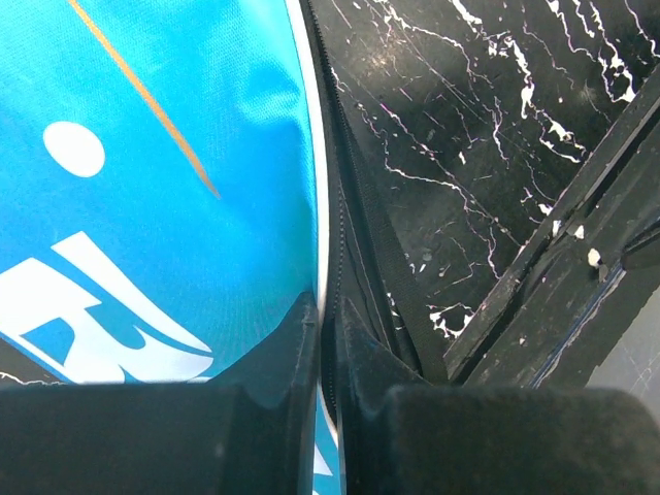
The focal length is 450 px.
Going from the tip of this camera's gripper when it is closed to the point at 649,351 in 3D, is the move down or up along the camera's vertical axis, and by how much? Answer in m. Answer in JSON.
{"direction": "down", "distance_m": 0.080}

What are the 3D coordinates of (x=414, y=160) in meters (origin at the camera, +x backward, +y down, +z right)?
(-0.283, -0.055, 0.053)

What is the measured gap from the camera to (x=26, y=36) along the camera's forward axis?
0.623 ft

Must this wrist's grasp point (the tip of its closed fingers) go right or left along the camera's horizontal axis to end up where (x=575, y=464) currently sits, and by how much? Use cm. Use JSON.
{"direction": "right", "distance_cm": 1.8}

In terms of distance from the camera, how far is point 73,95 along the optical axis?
0.20 meters

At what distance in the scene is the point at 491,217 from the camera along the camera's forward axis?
0.32 m

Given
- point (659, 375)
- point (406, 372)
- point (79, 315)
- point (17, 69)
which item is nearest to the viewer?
point (406, 372)

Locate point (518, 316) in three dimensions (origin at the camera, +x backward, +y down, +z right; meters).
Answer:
(-0.354, 0.055, 0.150)

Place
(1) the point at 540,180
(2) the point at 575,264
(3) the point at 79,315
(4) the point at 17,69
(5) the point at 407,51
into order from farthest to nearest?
(2) the point at 575,264
(1) the point at 540,180
(5) the point at 407,51
(3) the point at 79,315
(4) the point at 17,69

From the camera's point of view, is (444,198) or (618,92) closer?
(444,198)

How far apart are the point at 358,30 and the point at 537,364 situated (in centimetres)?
29.9

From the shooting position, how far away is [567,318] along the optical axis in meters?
0.37

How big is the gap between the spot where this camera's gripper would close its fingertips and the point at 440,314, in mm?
193

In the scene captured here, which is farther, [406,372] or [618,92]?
[618,92]

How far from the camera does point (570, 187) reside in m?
0.34

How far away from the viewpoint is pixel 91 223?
0.702 feet

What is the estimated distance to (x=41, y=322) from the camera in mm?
226

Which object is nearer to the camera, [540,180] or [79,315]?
[79,315]

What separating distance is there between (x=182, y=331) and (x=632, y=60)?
35.9 centimetres

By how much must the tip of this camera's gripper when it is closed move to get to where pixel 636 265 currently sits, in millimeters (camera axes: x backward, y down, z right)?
(-23, -12, 121)

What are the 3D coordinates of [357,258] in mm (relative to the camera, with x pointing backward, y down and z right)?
(-288, 7, 18)

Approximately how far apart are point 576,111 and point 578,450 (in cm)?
34.6

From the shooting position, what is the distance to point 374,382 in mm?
79

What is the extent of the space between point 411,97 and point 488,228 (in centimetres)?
11.0

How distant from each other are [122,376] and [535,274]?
29.9 centimetres

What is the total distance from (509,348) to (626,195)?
156 millimetres

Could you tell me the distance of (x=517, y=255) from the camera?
13.11 inches
